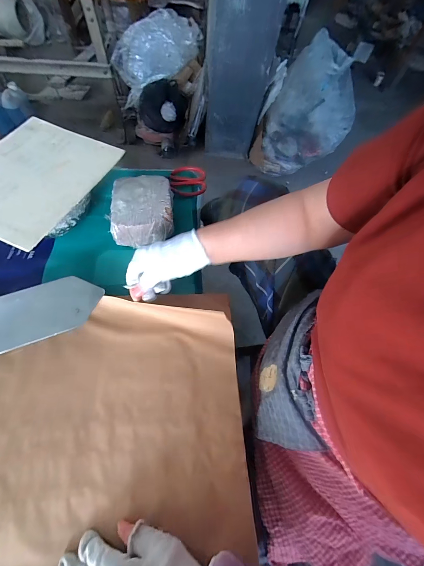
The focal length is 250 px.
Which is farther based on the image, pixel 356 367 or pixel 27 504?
pixel 27 504

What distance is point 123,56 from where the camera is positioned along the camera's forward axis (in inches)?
60.80

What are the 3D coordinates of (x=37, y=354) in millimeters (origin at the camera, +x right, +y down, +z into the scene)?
(-263, 108, 383)

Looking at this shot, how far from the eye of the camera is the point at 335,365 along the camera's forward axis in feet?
0.801

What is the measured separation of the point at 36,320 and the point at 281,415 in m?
0.393

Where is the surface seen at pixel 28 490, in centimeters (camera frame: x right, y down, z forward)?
(-23.1, 26.1, 32.0)

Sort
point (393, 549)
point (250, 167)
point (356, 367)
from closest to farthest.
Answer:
point (356, 367), point (393, 549), point (250, 167)

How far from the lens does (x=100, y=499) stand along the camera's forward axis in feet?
1.045

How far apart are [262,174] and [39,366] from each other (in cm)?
153.8

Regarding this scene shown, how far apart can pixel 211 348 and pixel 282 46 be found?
102.46 inches

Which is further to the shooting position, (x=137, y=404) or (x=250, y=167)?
(x=250, y=167)

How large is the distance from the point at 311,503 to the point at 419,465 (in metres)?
0.272

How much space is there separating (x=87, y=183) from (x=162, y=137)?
135.2 centimetres

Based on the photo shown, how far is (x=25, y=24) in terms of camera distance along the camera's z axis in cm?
126.1

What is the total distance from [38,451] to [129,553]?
0.169m

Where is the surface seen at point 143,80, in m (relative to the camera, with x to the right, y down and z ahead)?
(-0.424, -1.264, 1.585)

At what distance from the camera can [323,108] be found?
122.3 centimetres

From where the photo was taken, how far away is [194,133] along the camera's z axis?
5.194 ft

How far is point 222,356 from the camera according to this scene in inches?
16.10

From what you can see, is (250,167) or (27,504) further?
(250,167)

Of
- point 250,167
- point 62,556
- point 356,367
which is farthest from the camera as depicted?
point 250,167

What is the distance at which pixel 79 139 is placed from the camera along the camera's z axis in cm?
53.8

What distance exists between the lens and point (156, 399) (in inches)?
14.88
